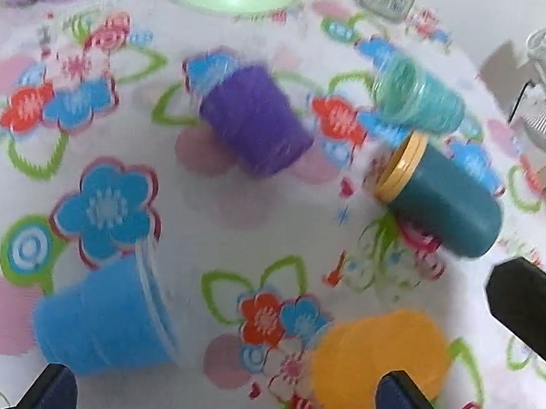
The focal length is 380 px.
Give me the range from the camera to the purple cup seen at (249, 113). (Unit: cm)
Somewhere near 26.0 cm.
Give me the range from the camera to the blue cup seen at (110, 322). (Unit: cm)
Somewhere near 18.9 cm.
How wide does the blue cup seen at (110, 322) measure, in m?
Roughly 0.055 m.
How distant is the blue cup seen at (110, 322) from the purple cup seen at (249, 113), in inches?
Around 6.8 in, point to point.
